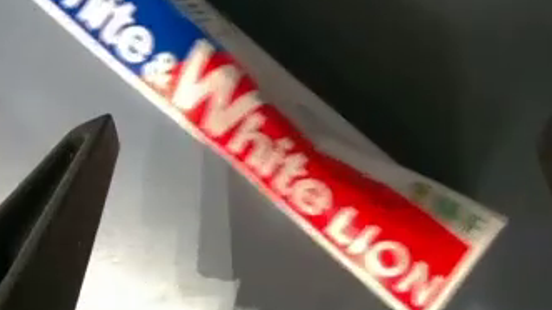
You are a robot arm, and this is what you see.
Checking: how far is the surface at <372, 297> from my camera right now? 185 millimeters
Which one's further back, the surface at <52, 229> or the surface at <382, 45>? The surface at <382, 45>
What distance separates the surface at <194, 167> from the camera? 193 millimeters
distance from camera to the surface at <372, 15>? 207 millimeters
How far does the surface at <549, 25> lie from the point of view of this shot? 205 millimeters
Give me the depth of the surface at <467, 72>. 202 millimeters
